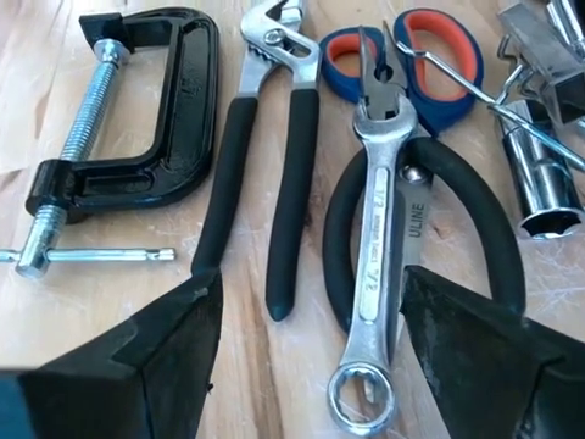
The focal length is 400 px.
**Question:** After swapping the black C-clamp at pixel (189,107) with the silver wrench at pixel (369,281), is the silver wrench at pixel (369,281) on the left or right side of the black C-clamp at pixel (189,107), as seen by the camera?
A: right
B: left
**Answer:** B

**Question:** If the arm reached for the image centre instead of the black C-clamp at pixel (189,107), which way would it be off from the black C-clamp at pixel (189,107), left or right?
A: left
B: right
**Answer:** B

